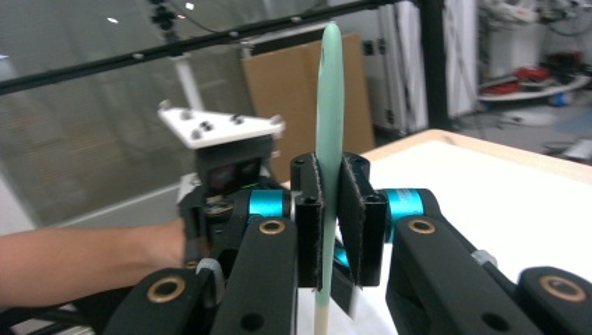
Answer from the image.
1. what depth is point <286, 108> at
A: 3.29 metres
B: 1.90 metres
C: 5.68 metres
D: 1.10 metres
B: 1.90 metres
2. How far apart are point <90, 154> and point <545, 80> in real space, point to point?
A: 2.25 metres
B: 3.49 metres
B: 3.49 metres
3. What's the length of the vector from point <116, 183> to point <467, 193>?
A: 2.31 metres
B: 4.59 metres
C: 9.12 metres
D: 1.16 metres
A: 2.31 metres
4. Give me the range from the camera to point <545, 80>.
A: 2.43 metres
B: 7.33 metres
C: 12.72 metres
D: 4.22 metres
A: 2.43 metres
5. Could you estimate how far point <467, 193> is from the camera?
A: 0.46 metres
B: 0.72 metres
A: 0.46 metres
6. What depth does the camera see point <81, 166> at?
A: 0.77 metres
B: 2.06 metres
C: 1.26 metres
B: 2.06 metres
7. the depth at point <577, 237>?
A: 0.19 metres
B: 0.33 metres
B: 0.33 metres
